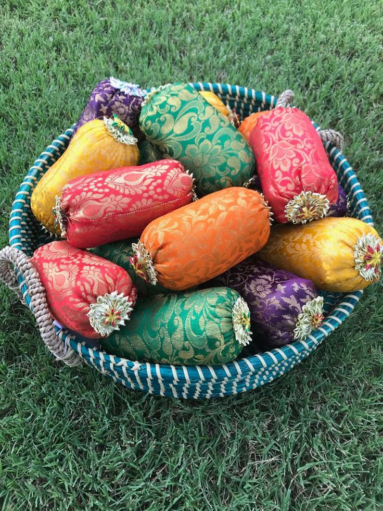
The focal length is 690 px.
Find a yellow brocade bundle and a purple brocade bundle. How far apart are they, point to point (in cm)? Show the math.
Yellow brocade bundle: at (85, 161), depth ≈ 86.5 cm
Purple brocade bundle: at (273, 301), depth ≈ 80.1 cm
Gap in the image plane ≈ 28.7 cm
Depth gap = 86.5 - 80.1 = 6.4 cm
Total distance = sqrt(gap in the image plane^2 + depth gap^2) = sqrt(28.7^2 + 6.4^2) = 29.4 cm
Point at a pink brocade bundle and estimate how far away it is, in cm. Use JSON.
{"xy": [120, 202], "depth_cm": 80.2}
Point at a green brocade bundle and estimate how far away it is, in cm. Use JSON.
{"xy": [184, 329], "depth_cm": 77.0}
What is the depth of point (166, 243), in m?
0.777
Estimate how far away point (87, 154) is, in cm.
86.5
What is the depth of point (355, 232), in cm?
82.5
